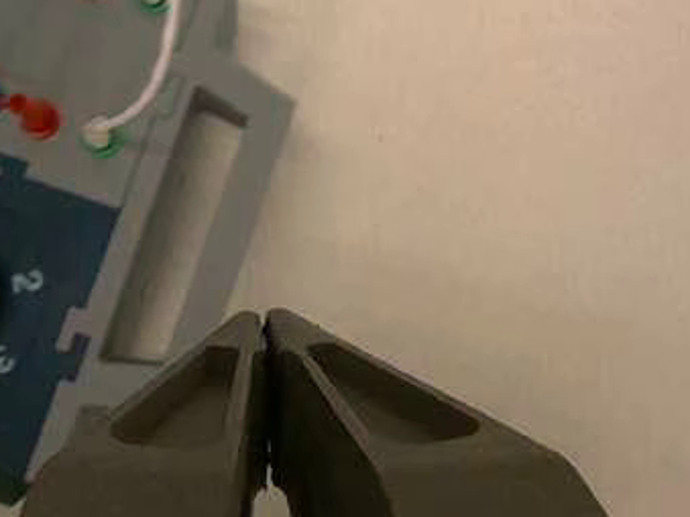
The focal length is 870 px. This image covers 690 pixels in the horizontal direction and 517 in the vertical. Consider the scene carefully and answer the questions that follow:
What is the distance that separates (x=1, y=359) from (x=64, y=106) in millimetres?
94

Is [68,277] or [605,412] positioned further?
[605,412]

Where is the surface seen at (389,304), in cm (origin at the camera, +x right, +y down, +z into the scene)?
(1.8, 2.0, 39.3)

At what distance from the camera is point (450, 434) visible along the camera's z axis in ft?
0.309

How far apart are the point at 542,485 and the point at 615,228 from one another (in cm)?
34.0

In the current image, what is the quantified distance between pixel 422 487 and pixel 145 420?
0.031 meters

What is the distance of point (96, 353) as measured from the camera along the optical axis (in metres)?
0.300

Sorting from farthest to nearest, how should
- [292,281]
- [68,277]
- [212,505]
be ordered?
[292,281], [68,277], [212,505]

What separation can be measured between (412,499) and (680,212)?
14.24 inches

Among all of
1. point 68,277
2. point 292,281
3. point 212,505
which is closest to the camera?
point 212,505

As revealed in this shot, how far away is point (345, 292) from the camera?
15.39 inches

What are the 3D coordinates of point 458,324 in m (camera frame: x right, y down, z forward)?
(0.048, 0.028, 0.396)

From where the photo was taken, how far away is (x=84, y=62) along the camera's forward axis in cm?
30.5

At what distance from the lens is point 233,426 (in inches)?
3.73

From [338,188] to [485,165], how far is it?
0.067 m

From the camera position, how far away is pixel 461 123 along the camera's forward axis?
401mm

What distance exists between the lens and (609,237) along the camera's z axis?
1.331 feet

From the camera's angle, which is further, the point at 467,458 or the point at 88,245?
the point at 88,245

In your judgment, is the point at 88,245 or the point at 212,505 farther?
the point at 88,245

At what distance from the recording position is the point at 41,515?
0.239 ft

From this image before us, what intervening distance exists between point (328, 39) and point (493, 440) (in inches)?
12.91

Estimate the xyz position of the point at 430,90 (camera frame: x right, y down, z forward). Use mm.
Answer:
(37, -77, 400)

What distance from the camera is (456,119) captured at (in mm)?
401
